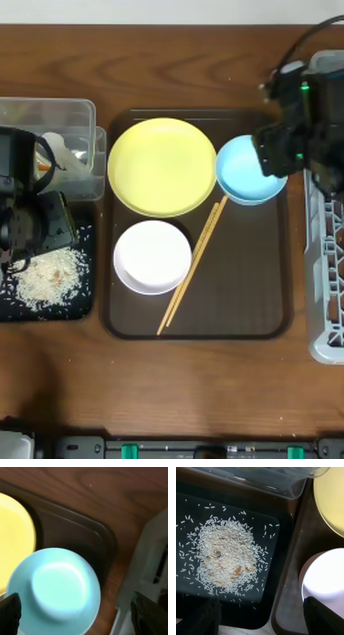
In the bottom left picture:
Measure the sideways offset of the light blue bowl near (x=58, y=585) from the jaws. left by 0.9 inches
By how much should the gripper move forward to bring its tips level with the light blue bowl near (x=58, y=585)? about 4.3 inches
